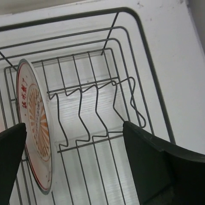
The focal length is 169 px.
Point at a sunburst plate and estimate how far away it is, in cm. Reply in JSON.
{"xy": [34, 128], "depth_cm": 25.6}
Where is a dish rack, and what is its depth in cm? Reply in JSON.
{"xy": [143, 64], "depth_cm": 35.5}
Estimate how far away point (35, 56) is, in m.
0.34
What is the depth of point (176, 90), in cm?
35.6
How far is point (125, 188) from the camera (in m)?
0.32
